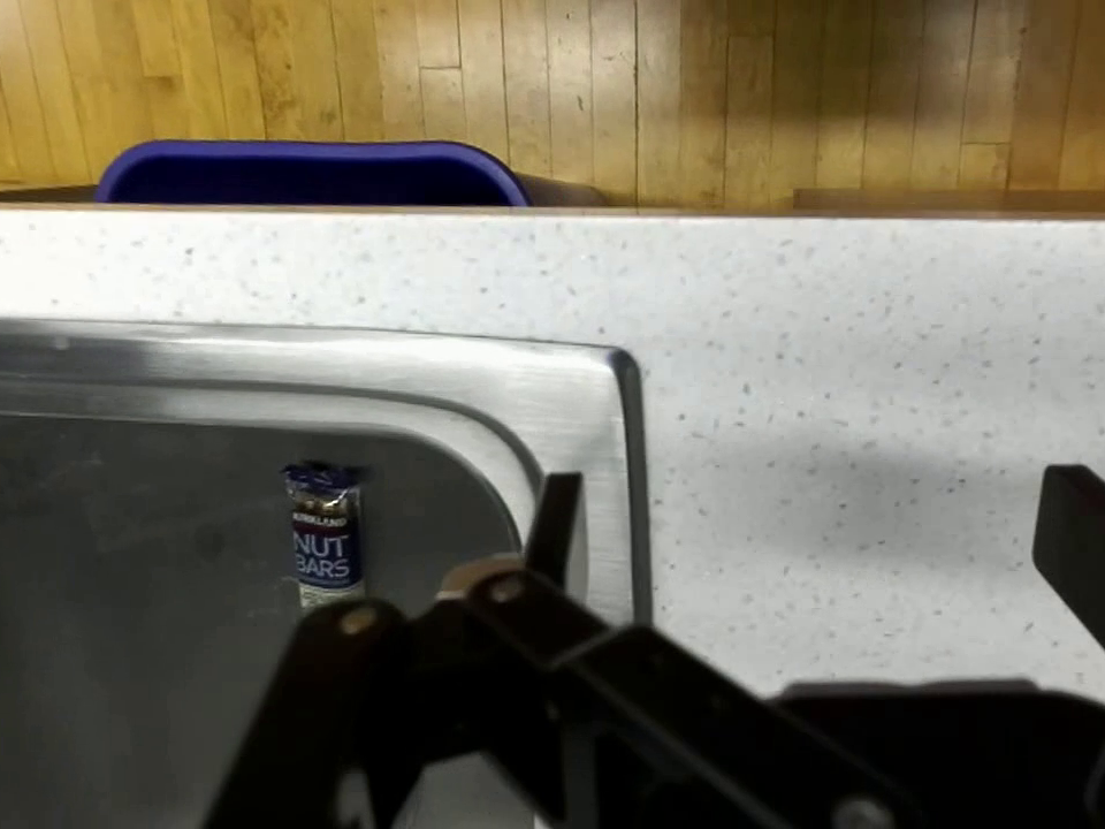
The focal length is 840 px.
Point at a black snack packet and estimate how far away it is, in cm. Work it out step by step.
Location: (325, 542)
Opposite edges: (292, 536), (360, 528)
Size in the image = sqrt((360 - 292)**2 + (536 - 528)**2) = 68 px
Actual size ~ 3.6 cm
Depth = focal length * actual size / size in the image = 840 * 3.6 / 68 = 44.5 cm
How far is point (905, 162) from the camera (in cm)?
104.6
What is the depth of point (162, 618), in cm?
51.5
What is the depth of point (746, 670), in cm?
31.2
